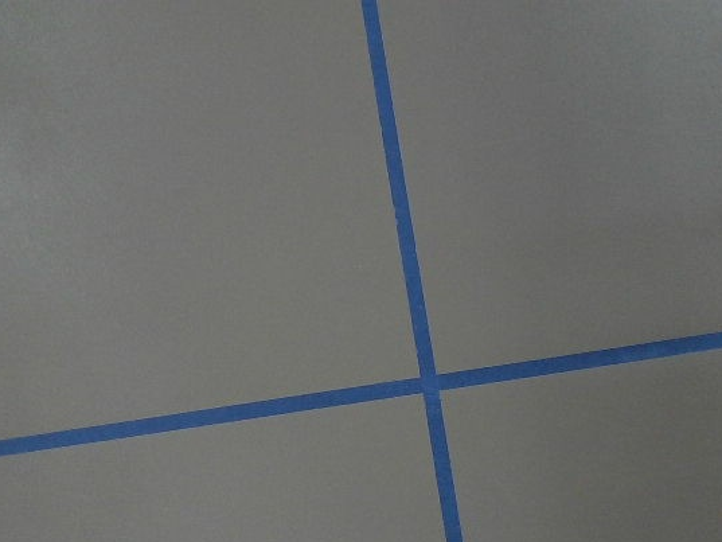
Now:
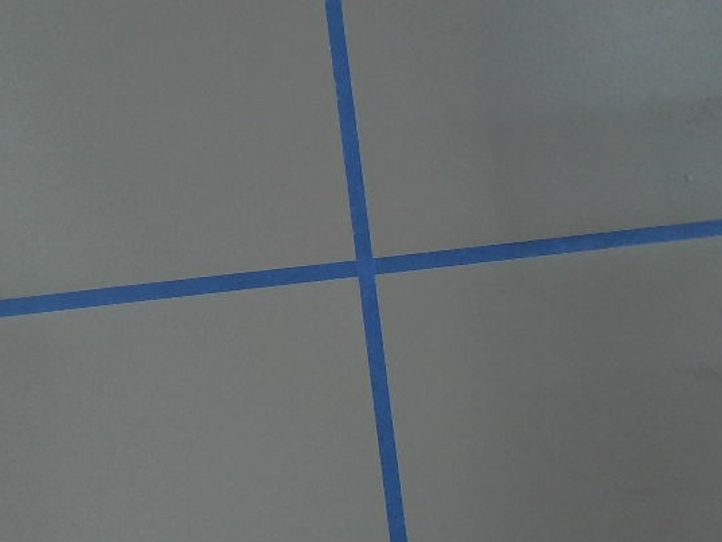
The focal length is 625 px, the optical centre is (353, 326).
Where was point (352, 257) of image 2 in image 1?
[417, 374]
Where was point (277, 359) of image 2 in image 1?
[348, 476]
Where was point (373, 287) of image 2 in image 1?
[437, 402]
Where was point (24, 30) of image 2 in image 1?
[108, 176]
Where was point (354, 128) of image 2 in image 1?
[414, 249]
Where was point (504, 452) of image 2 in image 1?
out of view
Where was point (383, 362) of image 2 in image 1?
[451, 476]
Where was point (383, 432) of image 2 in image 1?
out of view
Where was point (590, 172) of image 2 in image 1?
[652, 280]
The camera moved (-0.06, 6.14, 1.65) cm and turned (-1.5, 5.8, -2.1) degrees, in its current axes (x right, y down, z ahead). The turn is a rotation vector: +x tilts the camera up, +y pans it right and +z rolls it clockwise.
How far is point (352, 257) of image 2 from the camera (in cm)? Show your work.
In image 1: (417, 374)
Lens distortion: small
With the camera's turn undone = (417, 374) rotated by (1.5, -5.8, 2.1) degrees = (352, 358)
Parallax in y = 358 - 257 = 101 px
Pixels from centre = 358 - 326 = 32 px
Depth = (focal length * move down - pixels from centre * move ahead) / parallax = (625 * 6.14 - 32 * 1.65) / 101 = (3837.5 - 52.8) / 101 = 3784.7 / 101 = 37.5 cm
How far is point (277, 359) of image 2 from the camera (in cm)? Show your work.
In image 1: (348, 476)
Lens distortion: small
With the camera's turn undone = (348, 476) rotated by (1.5, -5.8, 2.1) degrees = (279, 458)
Parallax in y = 458 - 359 = 99 px
Pixels from centre = 458 - 326 = 132 px
Depth = (focal length * move down - pixels from centre * move ahead) / parallax = (625 * 6.14 - 132 * 1.65) / 99 = (3837.5 - 217.8) / 99 = 3619.7 / 99 = 36.6 cm
